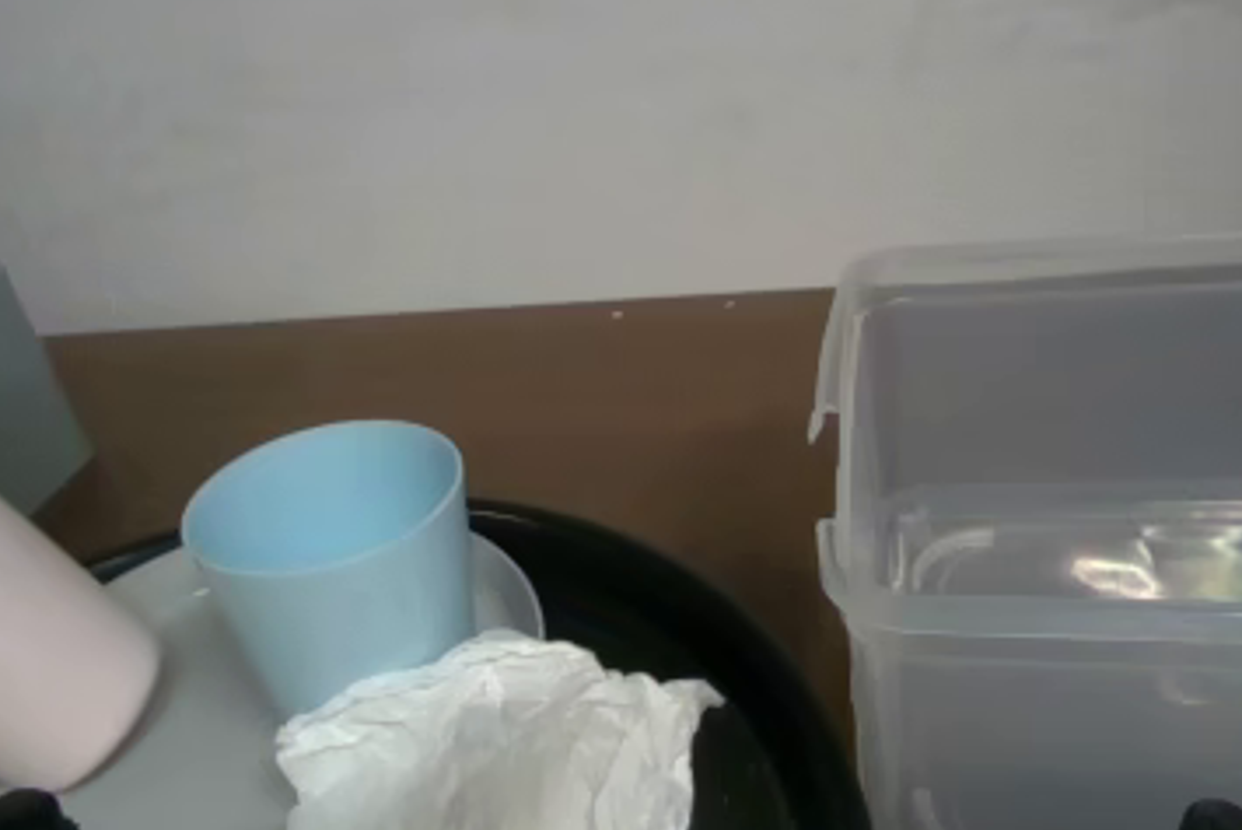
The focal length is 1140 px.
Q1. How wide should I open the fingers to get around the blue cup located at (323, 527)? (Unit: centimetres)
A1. 7.0 cm

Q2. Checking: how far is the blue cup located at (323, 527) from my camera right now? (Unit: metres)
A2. 0.345 m

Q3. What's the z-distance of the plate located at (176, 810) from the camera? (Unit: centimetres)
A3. 33.6 cm

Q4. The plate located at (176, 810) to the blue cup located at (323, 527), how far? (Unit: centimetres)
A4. 9.4 cm

